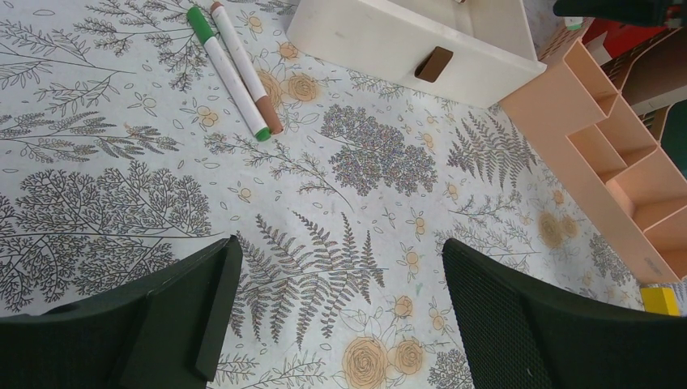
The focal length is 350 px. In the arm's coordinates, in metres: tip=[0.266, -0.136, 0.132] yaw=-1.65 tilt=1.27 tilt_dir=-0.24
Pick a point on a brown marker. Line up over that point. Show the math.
Brown marker: at (230, 38)
Spot straight below the gripper: (265, 276)
Gap right in the image: about -0.050 m
Gap up in the image: about 0.188 m
Image right, in the arm's axes = (cos(yaw), sin(yaw)) = (cos(-1.65), sin(-1.65)) = (-0.079, -0.997)
Image up, in the arm's axes = (-sin(yaw), cos(yaw)) = (0.997, -0.079)
Move = gap right * image right + gap up * image up = -0.050 * (-0.079, -0.997) + 0.188 * (0.997, -0.079) = (0.191, 0.035) m
Target = tip + move = (0.266, -0.136) + (0.191, 0.035) = (0.457, -0.101) m
Distance to move = sqrt(0.191^2 + 0.035^2) = 0.194 m
Already lined up (within 0.02 m)? 0.194 >= 0.02, so no
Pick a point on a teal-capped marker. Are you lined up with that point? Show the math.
Teal-capped marker: at (220, 61)
Spot straight below the gripper: (265, 276)
Gap right in the image: about -0.054 m
Gap up in the image: about 0.162 m
Image right, in the arm's axes = (cos(yaw), sin(yaw)) = (cos(-1.65), sin(-1.65)) = (-0.079, -0.997)
Image up, in the arm's axes = (-sin(yaw), cos(yaw)) = (0.997, -0.079)
Move = gap right * image right + gap up * image up = -0.054 * (-0.079, -0.997) + 0.162 * (0.997, -0.079) = (0.166, 0.041) m
Target = tip + move = (0.266, -0.136) + (0.166, 0.041) = (0.432, -0.095) m
Distance to move = sqrt(0.166^2 + 0.041^2) = 0.171 m
Lined up (within 0.02 m)? 0.171 >= 0.02, so no
